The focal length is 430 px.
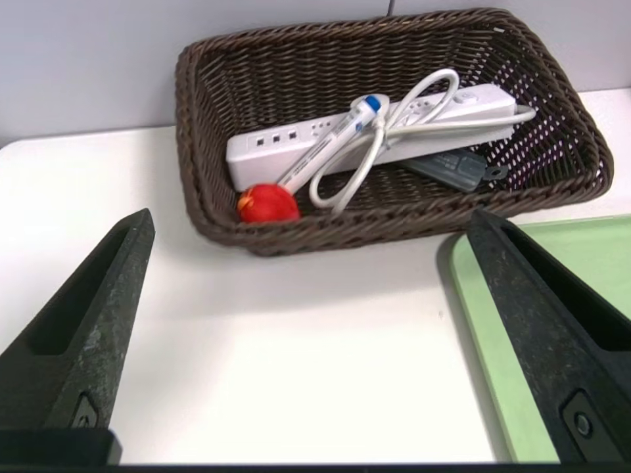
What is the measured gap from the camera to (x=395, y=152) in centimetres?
35.4

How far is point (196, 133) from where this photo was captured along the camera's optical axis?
30.2 cm

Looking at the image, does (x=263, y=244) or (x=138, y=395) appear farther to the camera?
(x=138, y=395)

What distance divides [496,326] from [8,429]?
347mm

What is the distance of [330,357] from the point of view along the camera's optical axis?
0.33 m

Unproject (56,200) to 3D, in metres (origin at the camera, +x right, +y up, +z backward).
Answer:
(-0.250, 0.035, -0.384)

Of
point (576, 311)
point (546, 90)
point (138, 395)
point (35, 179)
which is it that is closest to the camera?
point (576, 311)

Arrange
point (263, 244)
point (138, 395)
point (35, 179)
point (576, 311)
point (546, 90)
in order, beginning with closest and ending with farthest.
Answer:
point (576, 311)
point (263, 244)
point (138, 395)
point (546, 90)
point (35, 179)

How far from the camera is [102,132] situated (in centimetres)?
42.9

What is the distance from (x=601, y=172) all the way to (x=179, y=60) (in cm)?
31.8

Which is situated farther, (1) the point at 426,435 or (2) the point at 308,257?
(2) the point at 308,257

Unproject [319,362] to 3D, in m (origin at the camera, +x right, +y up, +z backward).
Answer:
(0.002, -0.096, -0.327)

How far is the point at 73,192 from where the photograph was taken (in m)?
0.39

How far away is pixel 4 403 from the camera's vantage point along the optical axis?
2.35 inches

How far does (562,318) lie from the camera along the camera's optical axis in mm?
85

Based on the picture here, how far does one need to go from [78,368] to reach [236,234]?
0.20 meters

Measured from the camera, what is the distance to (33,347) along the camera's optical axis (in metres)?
0.07

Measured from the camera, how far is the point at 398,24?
0.37 m

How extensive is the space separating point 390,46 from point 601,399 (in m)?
0.37

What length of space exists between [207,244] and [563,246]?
310 mm

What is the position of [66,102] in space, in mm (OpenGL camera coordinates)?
(-243, 131, -389)

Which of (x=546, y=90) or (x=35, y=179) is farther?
(x=35, y=179)

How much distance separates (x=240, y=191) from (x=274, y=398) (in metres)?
0.17
